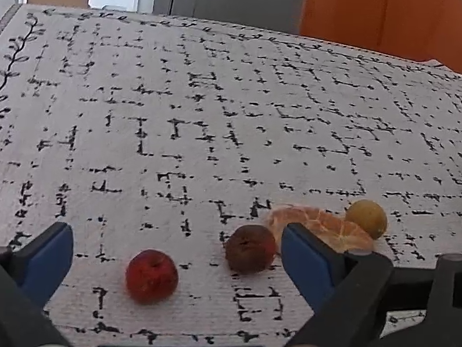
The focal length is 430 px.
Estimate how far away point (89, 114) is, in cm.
29.9
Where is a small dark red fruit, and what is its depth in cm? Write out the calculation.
Position in the image: (149, 273)
Edges: (126, 287), (175, 265)
Apparent size = √((175 - 126)² + (287 - 265)²) = 54 px
Physical size ≈ 2.4 cm
Distance = focal length × physical size / apparent size = 430 × 2.4 / 54 = 19.1 cm
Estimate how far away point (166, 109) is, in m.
0.319
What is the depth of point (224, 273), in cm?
20.9
